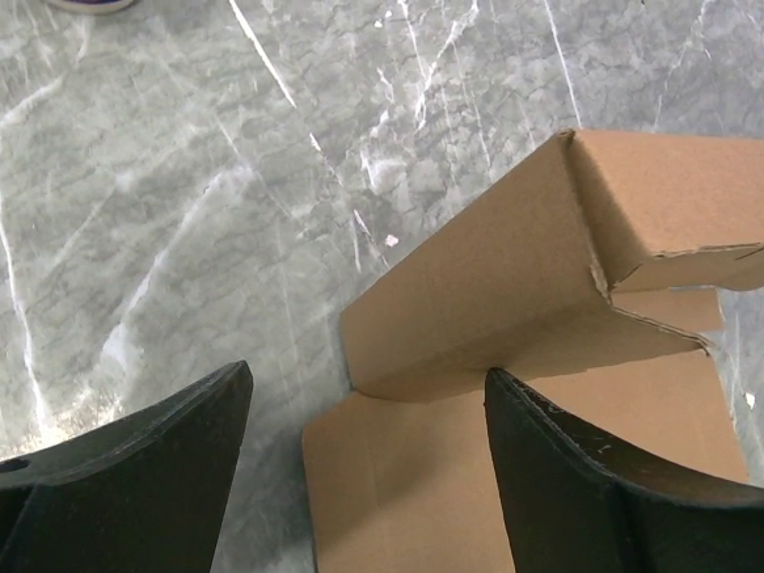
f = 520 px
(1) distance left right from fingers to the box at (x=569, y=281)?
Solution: It's 41 millimetres right.
